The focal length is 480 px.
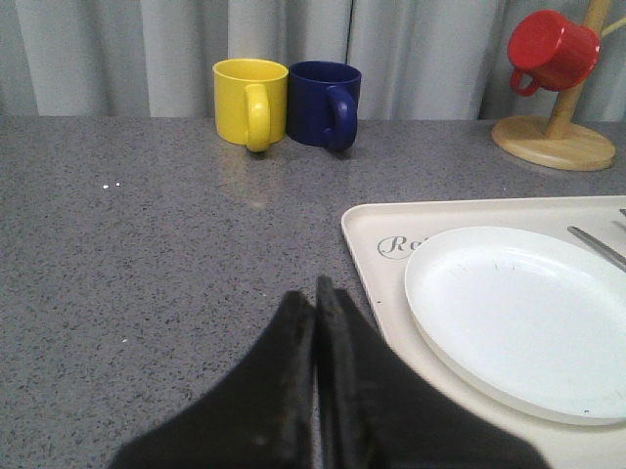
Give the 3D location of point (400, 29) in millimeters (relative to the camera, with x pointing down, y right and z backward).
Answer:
(-237, 112, -623)

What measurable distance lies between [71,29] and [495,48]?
0.54 meters

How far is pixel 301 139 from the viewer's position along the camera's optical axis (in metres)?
0.59

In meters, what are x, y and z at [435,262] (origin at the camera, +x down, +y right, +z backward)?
(0.040, 0.099, -0.389)

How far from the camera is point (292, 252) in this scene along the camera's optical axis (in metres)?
0.40

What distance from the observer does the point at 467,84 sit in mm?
661

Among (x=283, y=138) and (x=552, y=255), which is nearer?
(x=552, y=255)

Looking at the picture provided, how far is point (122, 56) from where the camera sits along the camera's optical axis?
61.7 centimetres

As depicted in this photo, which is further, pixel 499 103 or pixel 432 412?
pixel 499 103

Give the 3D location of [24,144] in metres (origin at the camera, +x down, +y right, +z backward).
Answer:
(-0.077, -0.322, -0.539)

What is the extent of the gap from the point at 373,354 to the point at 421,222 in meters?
0.38

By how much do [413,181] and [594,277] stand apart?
0.20 metres

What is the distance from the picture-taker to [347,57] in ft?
2.05

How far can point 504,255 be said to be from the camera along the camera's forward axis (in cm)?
40.7

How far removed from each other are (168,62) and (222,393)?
589 millimetres

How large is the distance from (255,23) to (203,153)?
0.18 meters

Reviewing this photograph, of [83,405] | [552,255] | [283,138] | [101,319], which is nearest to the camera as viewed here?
[83,405]

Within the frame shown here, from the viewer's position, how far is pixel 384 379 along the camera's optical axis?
76mm

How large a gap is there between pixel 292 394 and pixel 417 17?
0.63 metres

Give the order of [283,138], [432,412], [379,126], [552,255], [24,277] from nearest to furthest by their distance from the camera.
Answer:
[432,412], [24,277], [552,255], [283,138], [379,126]

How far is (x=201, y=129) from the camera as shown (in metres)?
0.61

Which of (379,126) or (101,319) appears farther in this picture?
(379,126)

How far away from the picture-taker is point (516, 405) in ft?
0.92
